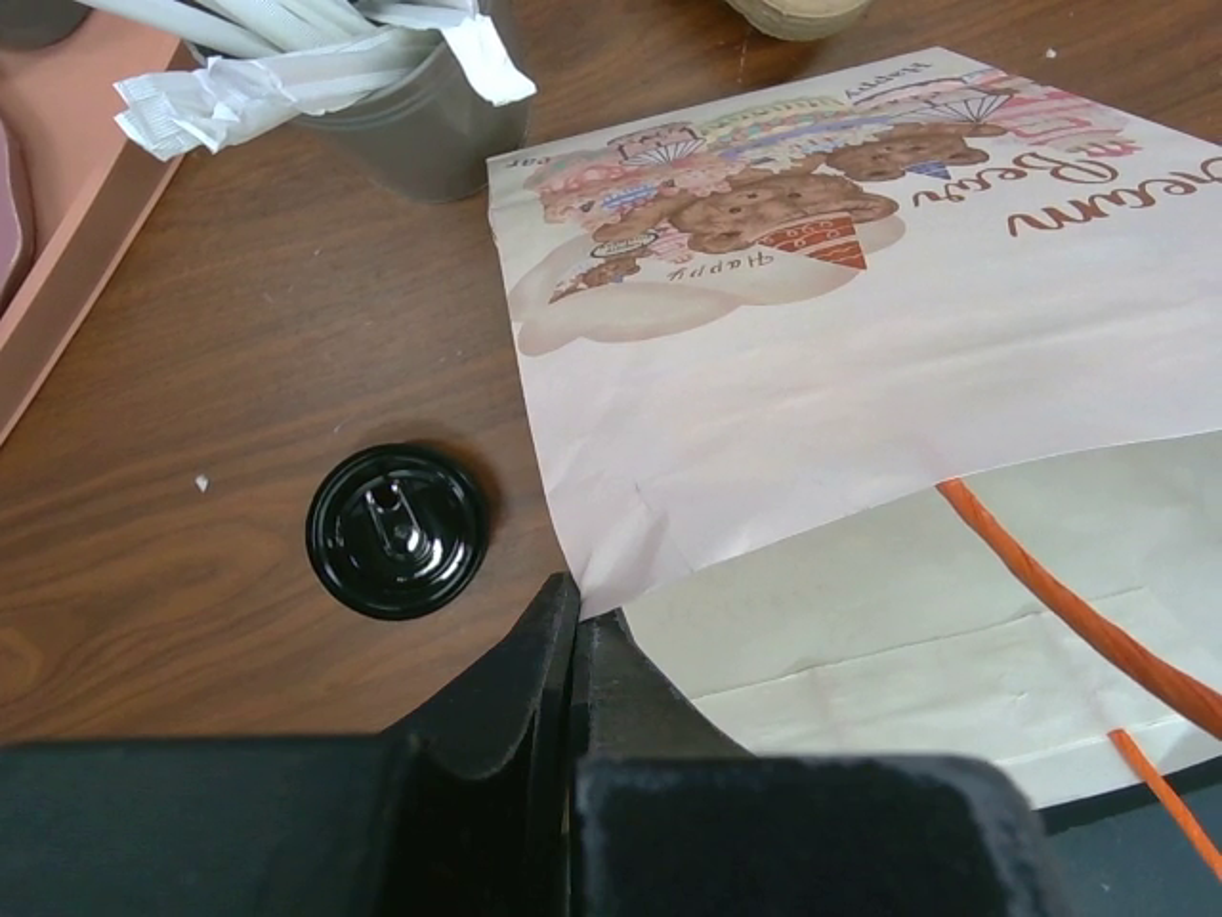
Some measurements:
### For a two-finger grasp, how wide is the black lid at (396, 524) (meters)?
0.089 m.

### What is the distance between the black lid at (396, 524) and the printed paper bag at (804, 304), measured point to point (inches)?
11.0 in.

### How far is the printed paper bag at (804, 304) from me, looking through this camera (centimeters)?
17.3 cm.

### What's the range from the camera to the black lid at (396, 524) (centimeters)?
39.1 cm.

